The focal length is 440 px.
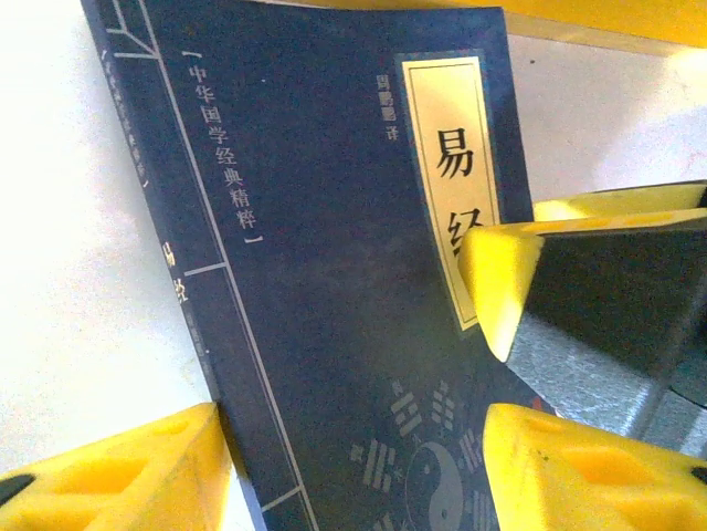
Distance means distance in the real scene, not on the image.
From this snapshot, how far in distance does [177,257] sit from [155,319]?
3.8 cm

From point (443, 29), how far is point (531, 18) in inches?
2.66

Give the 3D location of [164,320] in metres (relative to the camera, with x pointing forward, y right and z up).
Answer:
(0.113, -0.050, -0.014)

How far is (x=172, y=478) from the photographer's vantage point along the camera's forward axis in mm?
64

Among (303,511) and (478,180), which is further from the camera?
(478,180)

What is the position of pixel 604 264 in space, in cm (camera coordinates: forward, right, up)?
(9.5, 5.5, 0.0)

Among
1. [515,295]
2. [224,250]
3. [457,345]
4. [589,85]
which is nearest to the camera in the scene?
[224,250]

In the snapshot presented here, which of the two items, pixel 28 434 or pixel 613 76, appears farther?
pixel 613 76

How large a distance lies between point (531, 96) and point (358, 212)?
0.124 metres

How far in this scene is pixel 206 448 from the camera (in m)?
0.077

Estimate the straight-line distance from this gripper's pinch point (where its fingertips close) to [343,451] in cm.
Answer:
1.3

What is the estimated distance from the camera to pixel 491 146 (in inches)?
5.89

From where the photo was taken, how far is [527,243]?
0.106 metres

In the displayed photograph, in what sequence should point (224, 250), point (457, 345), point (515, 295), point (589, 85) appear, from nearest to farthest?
1. point (224, 250)
2. point (515, 295)
3. point (457, 345)
4. point (589, 85)

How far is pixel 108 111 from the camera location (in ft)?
0.356

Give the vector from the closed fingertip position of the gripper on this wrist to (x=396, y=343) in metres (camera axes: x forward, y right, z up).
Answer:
(0.023, 0.010, 0.014)

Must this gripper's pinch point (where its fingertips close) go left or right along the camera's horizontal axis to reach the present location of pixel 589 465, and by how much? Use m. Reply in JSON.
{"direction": "right", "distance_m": 0.037}

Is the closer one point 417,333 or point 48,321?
point 48,321

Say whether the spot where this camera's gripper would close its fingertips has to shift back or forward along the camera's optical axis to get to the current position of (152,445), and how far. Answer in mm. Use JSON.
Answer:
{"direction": "back", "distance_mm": 20}

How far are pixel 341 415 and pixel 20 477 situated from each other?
0.061 m

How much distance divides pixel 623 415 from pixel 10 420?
0.139m

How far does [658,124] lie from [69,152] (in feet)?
0.927

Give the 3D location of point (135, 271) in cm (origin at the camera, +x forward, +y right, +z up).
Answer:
(11.0, -5.6, -0.2)

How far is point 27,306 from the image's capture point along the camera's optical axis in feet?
0.324

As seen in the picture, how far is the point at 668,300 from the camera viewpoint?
89 millimetres

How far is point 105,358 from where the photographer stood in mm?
106

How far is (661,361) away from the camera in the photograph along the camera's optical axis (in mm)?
92
